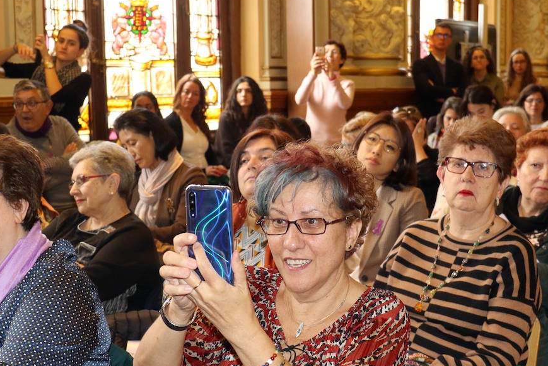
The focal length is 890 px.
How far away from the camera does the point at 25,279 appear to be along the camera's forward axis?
7.20 feet

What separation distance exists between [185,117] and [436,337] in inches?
161

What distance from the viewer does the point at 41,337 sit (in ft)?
6.75

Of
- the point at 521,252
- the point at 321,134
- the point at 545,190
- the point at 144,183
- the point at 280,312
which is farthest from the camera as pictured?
the point at 321,134

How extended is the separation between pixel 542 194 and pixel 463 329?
87cm

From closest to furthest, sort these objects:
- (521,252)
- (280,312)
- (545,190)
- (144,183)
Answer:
(280,312) → (521,252) → (545,190) → (144,183)

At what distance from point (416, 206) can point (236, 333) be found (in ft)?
7.71

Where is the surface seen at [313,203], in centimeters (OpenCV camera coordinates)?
(8, 4, 189)

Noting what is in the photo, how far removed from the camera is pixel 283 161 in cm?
193

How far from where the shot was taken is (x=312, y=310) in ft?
6.34

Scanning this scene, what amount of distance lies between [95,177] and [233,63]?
5.07 metres

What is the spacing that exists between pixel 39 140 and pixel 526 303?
3.40 meters

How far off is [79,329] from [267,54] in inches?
254

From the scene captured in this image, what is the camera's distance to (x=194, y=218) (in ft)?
5.42

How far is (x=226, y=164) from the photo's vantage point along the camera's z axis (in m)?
6.52

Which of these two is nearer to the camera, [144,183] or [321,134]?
[144,183]

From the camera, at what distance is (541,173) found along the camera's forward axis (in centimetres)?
332

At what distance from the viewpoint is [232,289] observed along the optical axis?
1.58 meters

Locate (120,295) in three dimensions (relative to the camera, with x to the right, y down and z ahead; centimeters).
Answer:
(-57, 42, 327)

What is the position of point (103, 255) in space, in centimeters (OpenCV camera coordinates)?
(-62, 27, 324)

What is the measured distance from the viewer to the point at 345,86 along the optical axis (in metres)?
7.50

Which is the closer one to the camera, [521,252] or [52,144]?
[521,252]
